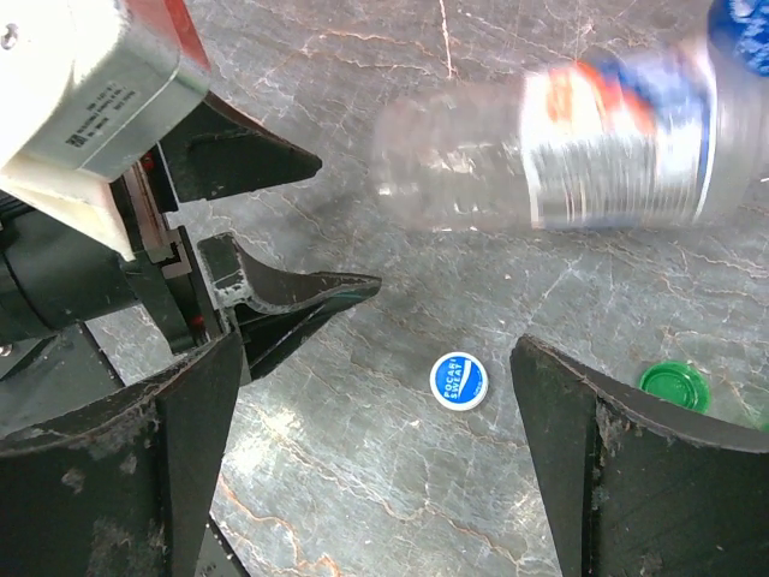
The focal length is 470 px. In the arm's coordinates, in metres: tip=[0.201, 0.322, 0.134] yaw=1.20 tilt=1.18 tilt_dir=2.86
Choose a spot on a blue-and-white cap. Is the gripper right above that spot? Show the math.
Blue-and-white cap: pixel (458, 375)
Going straight down, the gripper lands at: (423, 381)
Gap right in the image ≈ 0.020 m
Gap up in the image ≈ 0.000 m
Image right, in the arm's axes = (cos(yaw), sin(yaw)) = (cos(1.20), sin(1.20)) = (0.362, 0.932)
Image up, in the arm's axes = (-sin(yaw), cos(yaw)) = (-0.932, 0.362)
Move = gap right * image right + gap up * image up = 0.020 * (0.362, 0.932) + 0.000 * (-0.932, 0.362) = (0.007, 0.019) m
Target = tip + move = (0.201, 0.322) + (0.007, 0.019) = (0.208, 0.341) m
Distance to move = sqrt(0.007^2 + 0.019^2) = 0.02025 m
Lined up (within 0.02 m)? 0.02025 >= 0.02, so no
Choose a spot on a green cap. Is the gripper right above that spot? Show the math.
Green cap: pixel (671, 381)
Going straight down, the gripper lands at: (423, 381)
Gap right in the image ≈ 0.124 m
Gap up in the image ≈ -0.005 m
Image right, in the arm's axes = (cos(yaw), sin(yaw)) = (cos(1.20), sin(1.20)) = (0.362, 0.932)
Image up, in the arm's axes = (-sin(yaw), cos(yaw)) = (-0.932, 0.362)
Move = gap right * image right + gap up * image up = 0.124 * (0.362, 0.932) + (-0.005) * (-0.932, 0.362) = (0.050, 0.114) m
Target = tip + move = (0.201, 0.322) + (0.050, 0.114) = (0.251, 0.436) m
Distance to move = sqrt(0.050^2 + 0.114^2) = 0.124 m
Lined up (within 0.02 m)? 0.124 >= 0.02, so no
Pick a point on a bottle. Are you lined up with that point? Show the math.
Bottle: pixel (647, 138)
Going straight down, the gripper lands at: (423, 381)
Gap right in the image ≈ 0.105 m
Gap up in the image ≈ 0.086 m
Image right, in the arm's axes = (cos(yaw), sin(yaw)) = (cos(1.20), sin(1.20)) = (0.362, 0.932)
Image up, in the arm's axes = (-sin(yaw), cos(yaw)) = (-0.932, 0.362)
Move = gap right * image right + gap up * image up = 0.105 * (0.362, 0.932) + 0.086 * (-0.932, 0.362) = (-0.042, 0.129) m
Target = tip + move = (0.201, 0.322) + (-0.042, 0.129) = (0.159, 0.451) m
Distance to move = sqrt((-0.042)^2 + 0.129^2) = 0.136 m
Lined up (within 0.02 m)? 0.136 >= 0.02, so no
